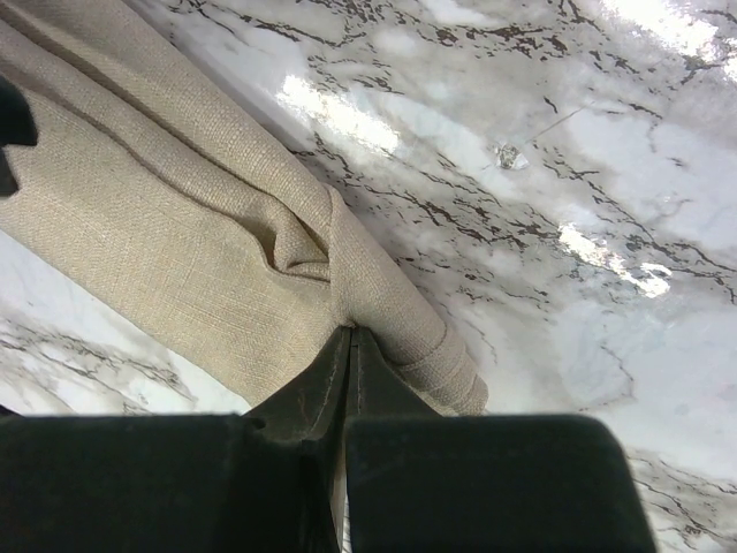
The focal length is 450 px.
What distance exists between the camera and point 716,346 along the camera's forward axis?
12.8cm

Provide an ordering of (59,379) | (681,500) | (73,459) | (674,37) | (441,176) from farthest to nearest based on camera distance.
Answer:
(59,379) > (681,500) > (441,176) > (674,37) > (73,459)

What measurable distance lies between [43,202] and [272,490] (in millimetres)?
140

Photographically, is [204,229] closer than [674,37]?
No

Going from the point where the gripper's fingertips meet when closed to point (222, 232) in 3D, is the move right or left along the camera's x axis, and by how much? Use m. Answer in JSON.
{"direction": "left", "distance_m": 0.039}

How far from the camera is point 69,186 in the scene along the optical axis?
0.136 metres

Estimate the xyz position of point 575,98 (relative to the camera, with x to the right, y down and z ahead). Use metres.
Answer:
(0.049, -0.043, 0.107)

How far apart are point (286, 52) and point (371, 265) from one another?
6.2 cm

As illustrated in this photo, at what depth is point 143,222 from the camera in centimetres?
14.0

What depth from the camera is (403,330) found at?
134mm

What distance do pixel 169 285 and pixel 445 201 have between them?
94 mm

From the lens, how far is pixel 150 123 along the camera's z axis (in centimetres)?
13.1

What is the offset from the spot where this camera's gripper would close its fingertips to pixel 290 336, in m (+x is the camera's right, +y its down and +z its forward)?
(-0.022, 0.000, 0.006)

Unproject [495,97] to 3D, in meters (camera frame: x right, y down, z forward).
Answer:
(0.031, -0.045, 0.112)

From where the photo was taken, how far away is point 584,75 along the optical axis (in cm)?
10.4

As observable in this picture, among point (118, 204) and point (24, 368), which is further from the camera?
point (24, 368)

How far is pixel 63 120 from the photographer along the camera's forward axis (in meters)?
0.129

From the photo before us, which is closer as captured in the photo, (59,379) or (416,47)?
(416,47)

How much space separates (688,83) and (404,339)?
0.093m

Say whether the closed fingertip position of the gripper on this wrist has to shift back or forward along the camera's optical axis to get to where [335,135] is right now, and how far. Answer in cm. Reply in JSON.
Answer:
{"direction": "back", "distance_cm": 2.0}

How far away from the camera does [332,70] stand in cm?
12.0

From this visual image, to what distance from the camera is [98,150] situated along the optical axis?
13.2cm

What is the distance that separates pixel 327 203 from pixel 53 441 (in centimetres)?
10.3

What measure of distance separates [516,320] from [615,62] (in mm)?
75

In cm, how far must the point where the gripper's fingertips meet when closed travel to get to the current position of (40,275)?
15.3

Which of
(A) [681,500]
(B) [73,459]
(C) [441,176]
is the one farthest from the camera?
(A) [681,500]

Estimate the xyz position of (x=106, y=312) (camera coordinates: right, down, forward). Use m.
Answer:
(-0.119, 0.015, 0.200)
